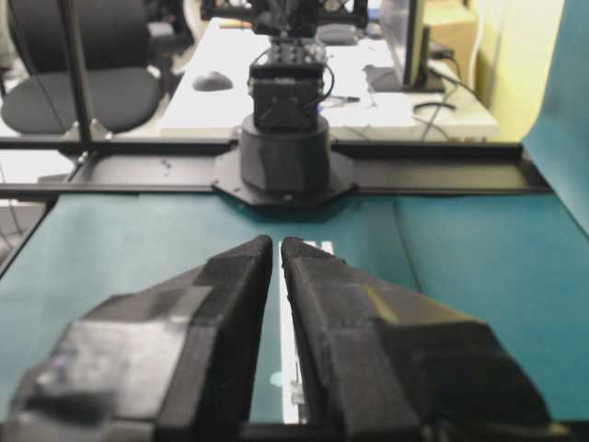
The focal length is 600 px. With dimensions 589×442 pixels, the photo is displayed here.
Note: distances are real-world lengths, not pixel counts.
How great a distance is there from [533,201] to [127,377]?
2.683 ft

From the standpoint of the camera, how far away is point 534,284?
64.4 centimetres

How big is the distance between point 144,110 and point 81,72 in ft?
3.141

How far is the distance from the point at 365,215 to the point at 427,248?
100mm

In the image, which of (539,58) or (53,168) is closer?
(53,168)

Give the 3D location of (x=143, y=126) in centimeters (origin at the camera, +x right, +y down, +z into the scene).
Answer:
(-47.1, -32.9, 190.5)

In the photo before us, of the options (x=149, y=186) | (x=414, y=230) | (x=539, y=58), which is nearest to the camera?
(x=414, y=230)

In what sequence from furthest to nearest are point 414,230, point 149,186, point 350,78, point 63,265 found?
point 350,78, point 149,186, point 414,230, point 63,265

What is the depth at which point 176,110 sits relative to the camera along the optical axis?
1136 millimetres

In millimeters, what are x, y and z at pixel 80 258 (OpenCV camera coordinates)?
(-238, 32, 677)

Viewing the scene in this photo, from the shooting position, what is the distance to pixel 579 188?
2.436 ft

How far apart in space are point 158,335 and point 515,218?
0.755m

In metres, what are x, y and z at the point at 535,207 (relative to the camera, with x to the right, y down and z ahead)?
(0.324, -0.030, 0.794)

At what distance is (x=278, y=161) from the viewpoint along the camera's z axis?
0.722m

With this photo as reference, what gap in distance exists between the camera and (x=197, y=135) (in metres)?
1.066

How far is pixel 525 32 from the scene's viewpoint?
1.721 m

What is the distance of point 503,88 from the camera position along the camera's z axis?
187.7cm

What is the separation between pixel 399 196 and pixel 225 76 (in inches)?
23.94

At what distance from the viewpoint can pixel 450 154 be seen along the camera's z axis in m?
0.923

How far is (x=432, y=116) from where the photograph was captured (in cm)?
111.9

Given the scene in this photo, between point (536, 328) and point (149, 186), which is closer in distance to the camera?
point (536, 328)

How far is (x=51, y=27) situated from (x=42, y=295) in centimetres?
161.2

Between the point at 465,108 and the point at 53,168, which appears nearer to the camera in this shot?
the point at 53,168
